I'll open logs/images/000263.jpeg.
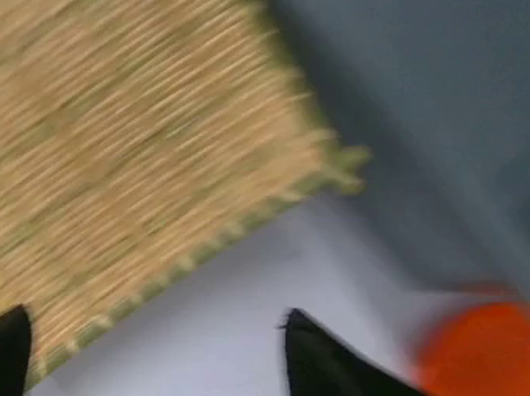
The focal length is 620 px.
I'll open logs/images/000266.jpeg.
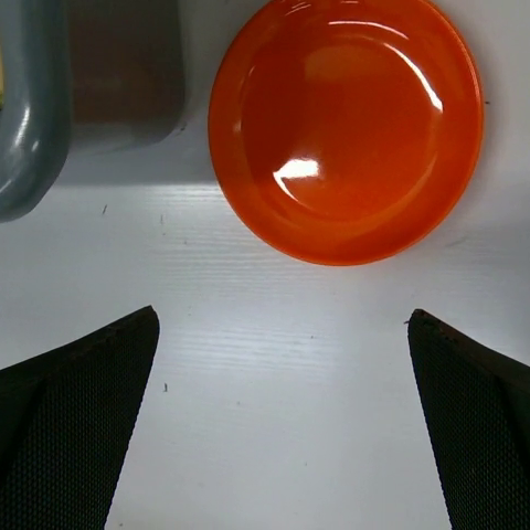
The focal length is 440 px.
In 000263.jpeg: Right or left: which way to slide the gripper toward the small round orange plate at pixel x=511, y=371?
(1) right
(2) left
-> 1
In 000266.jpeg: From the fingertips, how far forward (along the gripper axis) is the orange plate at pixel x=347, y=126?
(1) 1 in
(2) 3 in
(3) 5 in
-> 3
